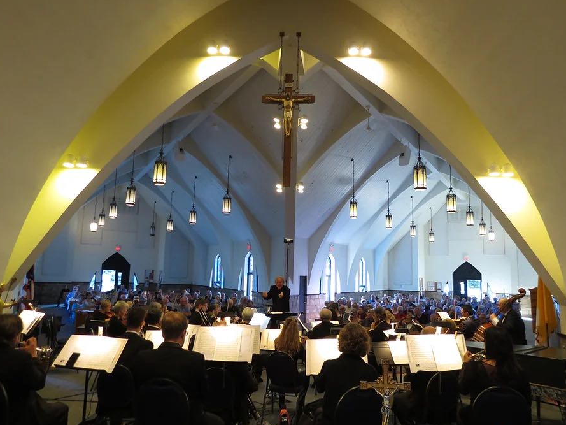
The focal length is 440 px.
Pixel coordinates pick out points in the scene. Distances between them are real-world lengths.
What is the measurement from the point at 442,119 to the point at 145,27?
14.6 feet

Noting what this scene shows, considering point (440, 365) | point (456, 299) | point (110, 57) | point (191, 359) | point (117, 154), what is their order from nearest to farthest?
point (191, 359)
point (440, 365)
point (110, 57)
point (117, 154)
point (456, 299)

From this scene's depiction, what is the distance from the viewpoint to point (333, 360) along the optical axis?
145 inches

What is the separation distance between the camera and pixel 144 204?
2474 centimetres

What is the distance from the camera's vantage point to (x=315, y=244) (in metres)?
16.3

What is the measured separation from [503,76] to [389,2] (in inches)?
70.4

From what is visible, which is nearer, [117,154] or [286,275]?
[117,154]

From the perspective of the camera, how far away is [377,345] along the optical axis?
205 inches

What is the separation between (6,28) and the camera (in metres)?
3.84

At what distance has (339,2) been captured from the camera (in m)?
6.96

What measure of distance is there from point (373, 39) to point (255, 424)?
19.1 ft

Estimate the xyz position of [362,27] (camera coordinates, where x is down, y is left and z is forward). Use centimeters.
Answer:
(-294, -126, 691)

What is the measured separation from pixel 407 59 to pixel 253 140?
6.55m

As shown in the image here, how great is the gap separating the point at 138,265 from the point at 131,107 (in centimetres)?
1920

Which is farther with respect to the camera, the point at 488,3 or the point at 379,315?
the point at 379,315

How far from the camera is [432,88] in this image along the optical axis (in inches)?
265

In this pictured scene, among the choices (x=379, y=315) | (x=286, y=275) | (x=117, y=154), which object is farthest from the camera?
(x=286, y=275)

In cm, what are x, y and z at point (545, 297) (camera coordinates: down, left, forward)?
(161, -494, 817)

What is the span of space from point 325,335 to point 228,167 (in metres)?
8.98

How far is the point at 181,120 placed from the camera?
44.3 feet

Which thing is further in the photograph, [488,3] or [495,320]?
[495,320]

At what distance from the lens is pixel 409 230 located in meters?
24.7

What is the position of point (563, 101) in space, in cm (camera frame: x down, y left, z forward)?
(-114, -290, 449)
